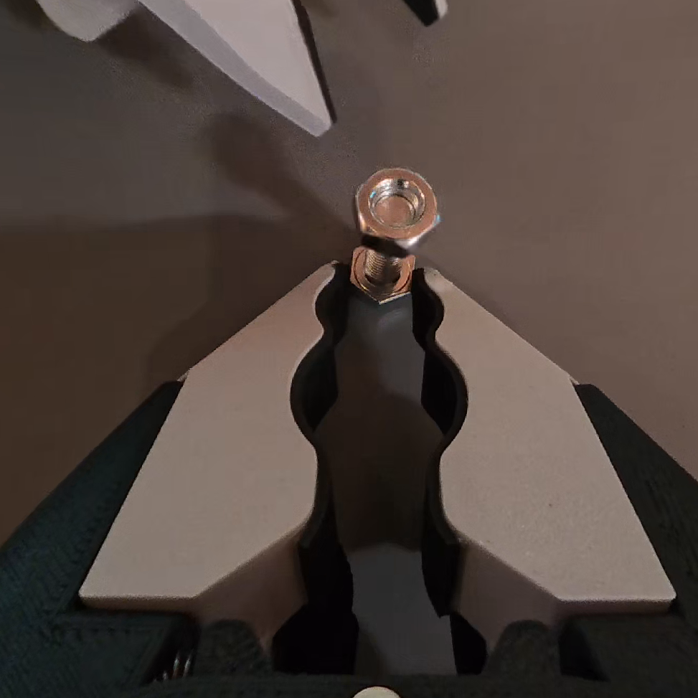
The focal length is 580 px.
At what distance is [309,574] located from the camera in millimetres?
76

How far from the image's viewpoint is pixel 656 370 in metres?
0.15

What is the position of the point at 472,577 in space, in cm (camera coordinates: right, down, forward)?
(1.5, 2.7, 7.1)

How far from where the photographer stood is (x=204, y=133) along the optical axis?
0.17m

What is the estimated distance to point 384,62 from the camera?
17.4 cm

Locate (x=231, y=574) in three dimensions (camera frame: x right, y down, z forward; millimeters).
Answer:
(-13, 26, 69)

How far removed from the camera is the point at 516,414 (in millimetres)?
89

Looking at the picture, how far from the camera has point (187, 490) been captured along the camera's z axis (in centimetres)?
8.0

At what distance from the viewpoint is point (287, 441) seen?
86mm

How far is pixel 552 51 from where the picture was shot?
0.18 meters

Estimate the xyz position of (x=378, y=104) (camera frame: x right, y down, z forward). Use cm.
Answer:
(1.0, -7.4, 17.0)

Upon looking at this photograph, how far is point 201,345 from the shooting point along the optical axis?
0.491ft
